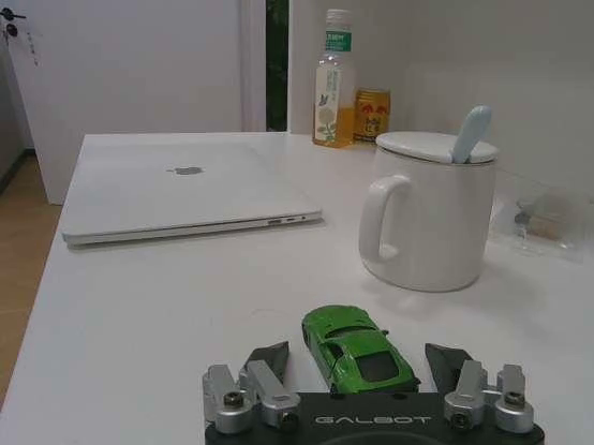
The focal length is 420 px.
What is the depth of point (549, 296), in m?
0.30
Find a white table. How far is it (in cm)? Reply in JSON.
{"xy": [128, 323], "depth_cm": 23.8}
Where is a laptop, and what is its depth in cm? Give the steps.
Pixel: (183, 194)
Edge pixels: (69, 198), (285, 178)
Span in pixels = sqrt((285 - 69)^2 + (198 - 178)^2) = 217 px
Real span: about 21.1 cm
Depth = focal length * real span / span in pixels = 420 * 21.1 / 217 = 40.8 cm
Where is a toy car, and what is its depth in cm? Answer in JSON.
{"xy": [357, 347], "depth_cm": 19.6}
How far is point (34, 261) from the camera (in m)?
1.65
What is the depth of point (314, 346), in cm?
21.4
